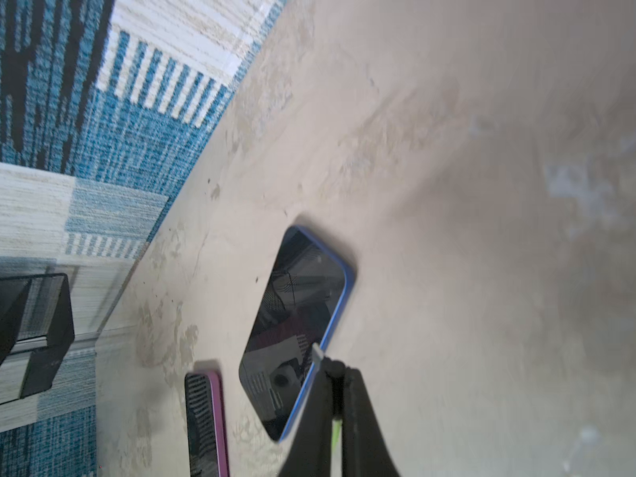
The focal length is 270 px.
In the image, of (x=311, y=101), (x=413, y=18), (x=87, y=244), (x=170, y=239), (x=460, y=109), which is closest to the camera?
(x=460, y=109)

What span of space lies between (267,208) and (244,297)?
0.085 meters

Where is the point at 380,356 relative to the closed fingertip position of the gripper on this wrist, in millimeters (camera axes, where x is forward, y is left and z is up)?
(64, -31, -16)

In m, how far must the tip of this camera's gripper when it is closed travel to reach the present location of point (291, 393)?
0.131

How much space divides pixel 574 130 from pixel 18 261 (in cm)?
72.3

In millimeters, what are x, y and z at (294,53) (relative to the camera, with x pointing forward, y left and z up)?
(232, 19, 149)

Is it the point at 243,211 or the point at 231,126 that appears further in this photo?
the point at 231,126

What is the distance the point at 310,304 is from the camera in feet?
0.649

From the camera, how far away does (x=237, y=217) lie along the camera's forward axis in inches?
11.12

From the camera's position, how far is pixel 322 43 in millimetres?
209

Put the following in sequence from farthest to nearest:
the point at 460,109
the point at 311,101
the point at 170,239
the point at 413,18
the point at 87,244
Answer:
the point at 87,244
the point at 170,239
the point at 311,101
the point at 413,18
the point at 460,109

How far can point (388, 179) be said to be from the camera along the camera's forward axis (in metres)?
0.161

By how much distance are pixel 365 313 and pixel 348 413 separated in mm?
96

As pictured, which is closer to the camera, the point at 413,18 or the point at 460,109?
the point at 460,109

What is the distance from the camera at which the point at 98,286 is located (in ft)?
2.018

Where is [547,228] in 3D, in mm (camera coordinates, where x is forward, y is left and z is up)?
(107, -98, 4)

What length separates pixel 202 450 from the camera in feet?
0.979

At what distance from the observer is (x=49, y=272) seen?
0.533 meters

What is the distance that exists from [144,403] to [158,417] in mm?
65

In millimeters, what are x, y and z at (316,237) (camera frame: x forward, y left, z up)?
(200, 1, 1)

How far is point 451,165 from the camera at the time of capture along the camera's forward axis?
136mm

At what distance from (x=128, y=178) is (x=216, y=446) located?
34.7 cm

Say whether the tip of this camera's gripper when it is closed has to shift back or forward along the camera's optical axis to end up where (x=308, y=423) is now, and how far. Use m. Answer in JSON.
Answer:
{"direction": "back", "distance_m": 0.024}

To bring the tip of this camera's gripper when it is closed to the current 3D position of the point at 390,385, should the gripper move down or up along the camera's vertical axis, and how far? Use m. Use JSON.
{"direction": "down", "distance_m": 0.030}

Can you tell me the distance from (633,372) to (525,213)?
64mm

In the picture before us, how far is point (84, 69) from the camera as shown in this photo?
279 millimetres

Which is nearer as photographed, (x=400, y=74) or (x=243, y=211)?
(x=400, y=74)
